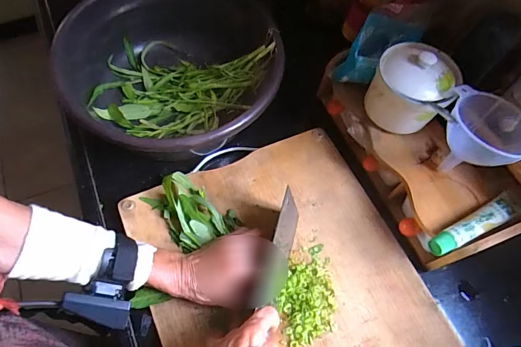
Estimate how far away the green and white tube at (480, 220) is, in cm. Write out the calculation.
Edges: (432, 254), (517, 200)
Real size ~ 11.8 cm
Apparent size = sqrt((517 - 432)**2 + (254 - 200)**2) = 101 px
Focal length ~ 370 px
Depth = focal length * real size / apparent size = 370 * 11.8 / 101 = 43.2 cm
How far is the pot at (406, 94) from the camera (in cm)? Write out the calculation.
Edges: (432, 47), (391, 133)
Real size ~ 12.3 cm
Apparent size = sqrt((432 - 391)**2 + (133 - 47)**2) = 95 px
Depth = focal length * real size / apparent size = 370 * 12.3 / 95 = 47.9 cm
